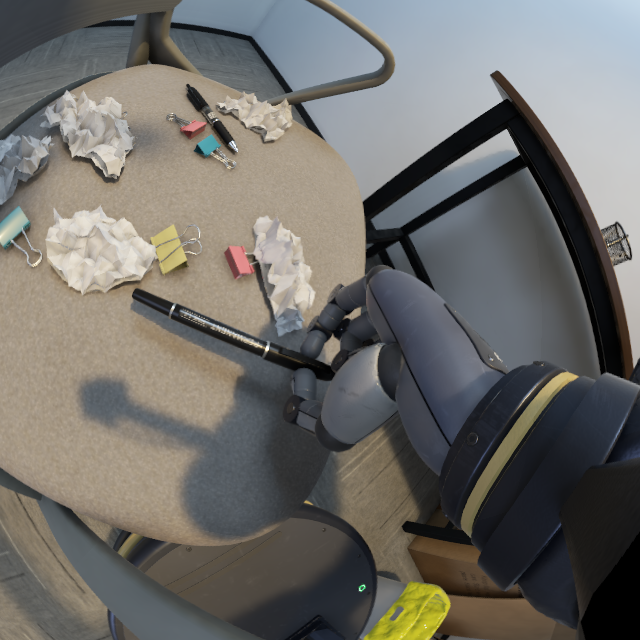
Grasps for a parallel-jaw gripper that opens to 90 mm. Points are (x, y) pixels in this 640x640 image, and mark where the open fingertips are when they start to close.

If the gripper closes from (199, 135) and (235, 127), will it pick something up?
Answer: No

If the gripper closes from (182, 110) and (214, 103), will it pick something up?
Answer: Yes

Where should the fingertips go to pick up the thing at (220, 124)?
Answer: [[197, 117], [218, 115]]

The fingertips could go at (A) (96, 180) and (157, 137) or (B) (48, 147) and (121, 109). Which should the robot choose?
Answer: B

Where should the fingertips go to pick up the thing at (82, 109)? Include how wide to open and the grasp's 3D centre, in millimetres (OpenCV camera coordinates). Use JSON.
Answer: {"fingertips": [[60, 150], [122, 113]], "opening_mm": 77, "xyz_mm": [-207, -173, 155]}

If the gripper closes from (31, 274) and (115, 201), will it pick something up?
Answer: Yes

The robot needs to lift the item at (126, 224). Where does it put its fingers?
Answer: [[103, 298], [111, 205]]

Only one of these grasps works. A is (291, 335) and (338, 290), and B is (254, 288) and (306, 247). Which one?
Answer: B

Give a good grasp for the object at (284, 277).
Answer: [[237, 286], [307, 252]]

